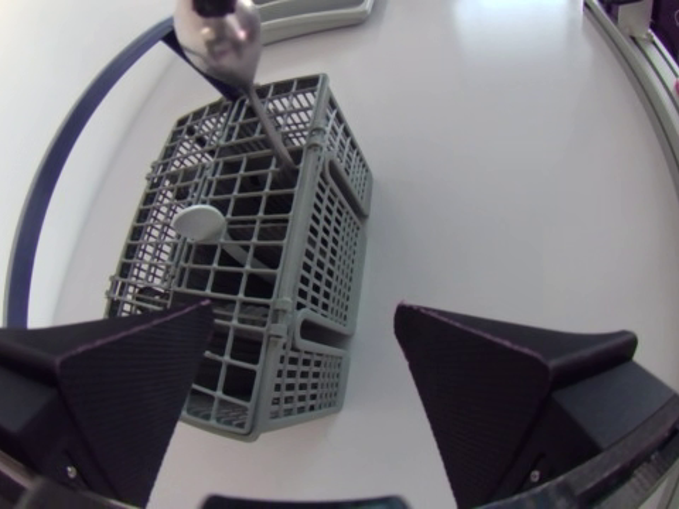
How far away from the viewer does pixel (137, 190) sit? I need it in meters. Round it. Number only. 0.44
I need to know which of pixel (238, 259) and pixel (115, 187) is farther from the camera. pixel (115, 187)
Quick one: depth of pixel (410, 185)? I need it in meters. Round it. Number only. 0.27
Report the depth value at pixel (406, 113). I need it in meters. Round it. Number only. 0.30
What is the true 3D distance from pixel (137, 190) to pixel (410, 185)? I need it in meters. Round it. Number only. 0.42
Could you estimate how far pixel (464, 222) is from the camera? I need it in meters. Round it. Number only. 0.25
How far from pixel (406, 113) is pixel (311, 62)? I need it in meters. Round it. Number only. 0.19
